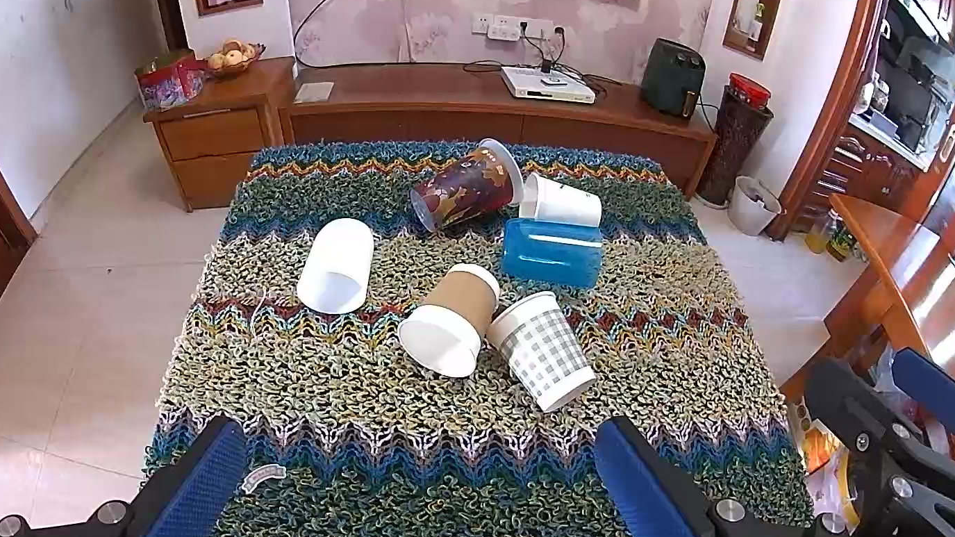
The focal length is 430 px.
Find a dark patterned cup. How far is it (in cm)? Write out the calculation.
Pixel: (465, 188)
Edge pixels: (411, 202), (517, 165)
Size in the image = √((517 − 411)² + (202 − 165)²) = 112 px
Actual size ≈ 12.7 cm
Depth = focal length × actual size / size in the image = 430 × 12.7 / 112 = 48.8 cm
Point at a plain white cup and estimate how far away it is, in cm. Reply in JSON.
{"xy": [337, 266], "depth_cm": 38.4}
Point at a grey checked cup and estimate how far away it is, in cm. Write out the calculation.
Pixel: (542, 349)
Edge pixels: (511, 304), (574, 398)
Size in the image = √((574 − 511)² + (398 − 304)²) = 113 px
Actual size ≈ 9.2 cm
Depth = focal length × actual size / size in the image = 430 × 9.2 / 113 = 35.0 cm
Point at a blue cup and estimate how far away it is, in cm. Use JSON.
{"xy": [552, 252], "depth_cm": 40.7}
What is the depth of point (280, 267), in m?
0.455
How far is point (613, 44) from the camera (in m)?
1.444
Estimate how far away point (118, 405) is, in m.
1.008
